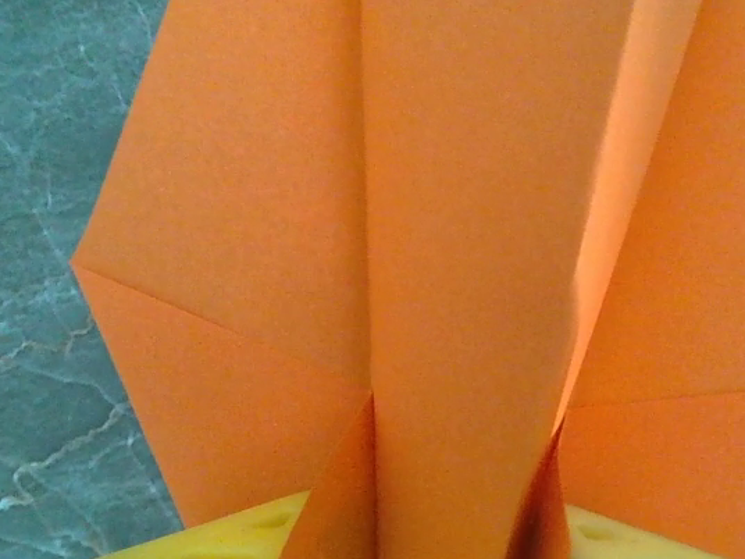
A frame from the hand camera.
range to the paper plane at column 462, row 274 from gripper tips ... 45 mm
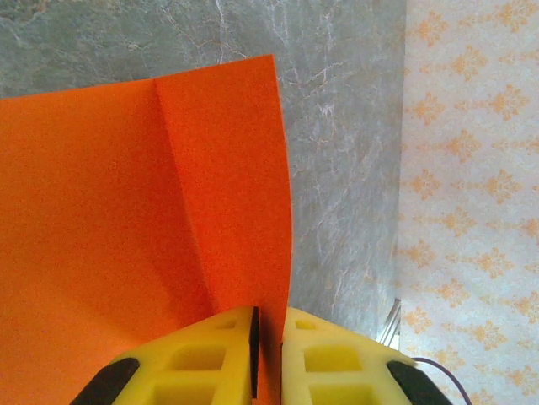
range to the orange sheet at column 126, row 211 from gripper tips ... 65 mm
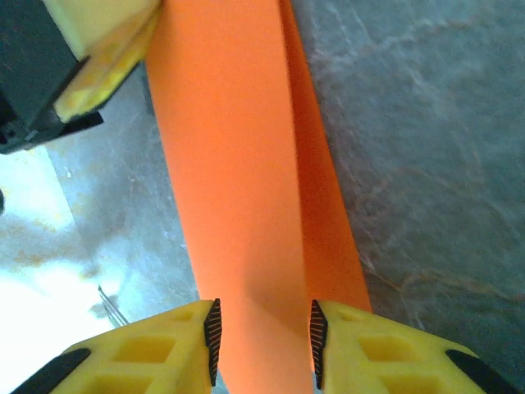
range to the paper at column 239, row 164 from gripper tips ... 52 mm
